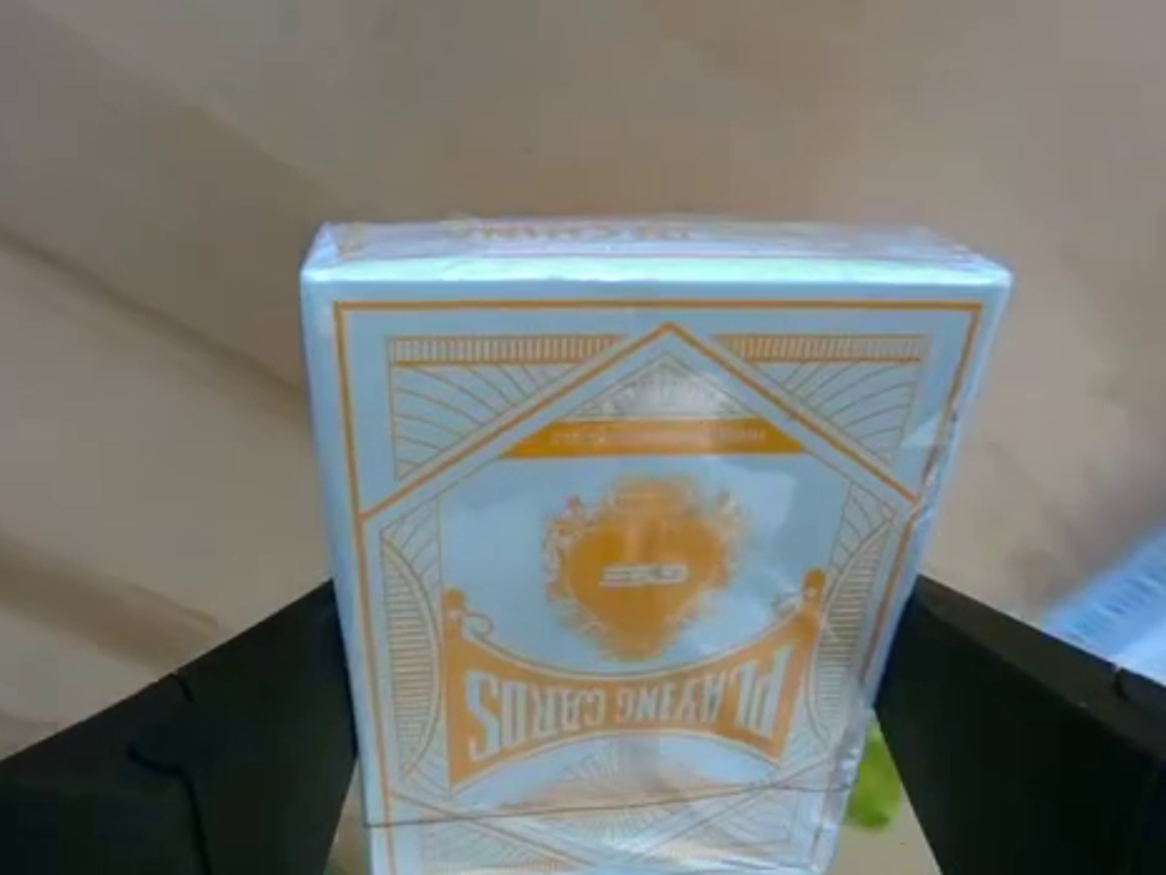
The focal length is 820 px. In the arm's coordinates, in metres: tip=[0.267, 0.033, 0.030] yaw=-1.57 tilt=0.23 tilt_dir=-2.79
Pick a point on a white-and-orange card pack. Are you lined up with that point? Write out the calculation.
White-and-orange card pack: at (645, 540)
Going straight down, the gripper lands at: (621, 600)
Error right in the picture: about -0.001 m
Error up in the picture: about 0.023 m
Picture right, in the arm's axes = (cos(yaw), sin(yaw)) = (cos(-1.57), sin(-1.57)) = (0.001, -1.000)
Picture up, in the arm's axes = (-sin(yaw), cos(yaw)) = (1.000, 0.001)
Move = error right * picture right + error up * picture up = -0.001 * (0.001, -1.000) + 0.023 * (1.000, 0.001) = (0.023, 0.001) m
Target = tip + move = (0.267, 0.033) + (0.023, 0.001) = (0.290, 0.034) m
Distance to move = sqrt(0.023^2 + 0.001^2) = 0.023 m
Lined up (within 0.02 m)? 0.023 >= 0.02, so no
